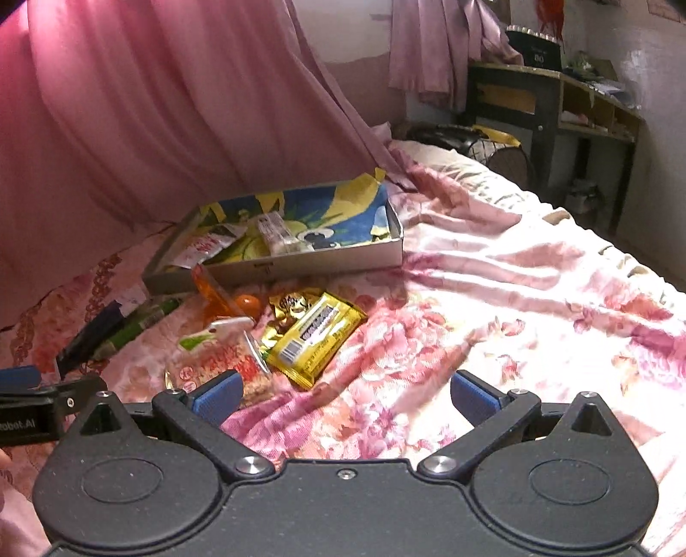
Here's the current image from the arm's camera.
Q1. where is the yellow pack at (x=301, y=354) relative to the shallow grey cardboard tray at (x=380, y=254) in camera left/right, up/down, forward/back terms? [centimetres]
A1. Left by 8.3 centimeters, down by 10.6 centimeters and back by 7.1 centimeters.

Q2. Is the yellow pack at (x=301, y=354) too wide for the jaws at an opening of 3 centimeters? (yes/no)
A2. Yes.

